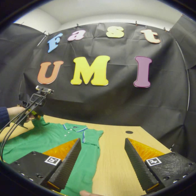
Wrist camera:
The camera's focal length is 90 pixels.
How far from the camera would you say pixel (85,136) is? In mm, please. 454mm from the camera.
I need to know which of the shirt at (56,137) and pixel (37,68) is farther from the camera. It would be pixel (37,68).
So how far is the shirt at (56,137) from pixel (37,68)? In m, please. About 0.962m, straight-line.
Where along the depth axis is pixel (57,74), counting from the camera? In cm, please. Pixel (57,74) sits about 82.2cm away.
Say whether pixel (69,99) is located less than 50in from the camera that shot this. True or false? True.
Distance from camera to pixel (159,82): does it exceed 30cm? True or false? True.
